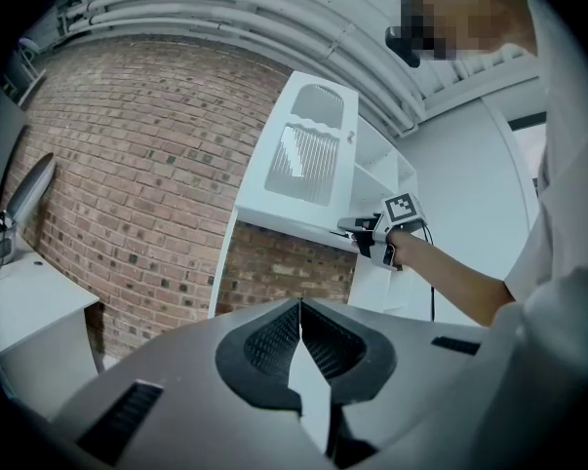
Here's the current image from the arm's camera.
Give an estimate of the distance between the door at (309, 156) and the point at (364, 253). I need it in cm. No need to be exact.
33 centimetres
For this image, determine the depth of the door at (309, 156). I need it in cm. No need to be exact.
42 centimetres
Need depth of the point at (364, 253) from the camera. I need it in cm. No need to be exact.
36 centimetres
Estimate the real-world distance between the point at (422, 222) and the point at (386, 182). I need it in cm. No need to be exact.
63 centimetres
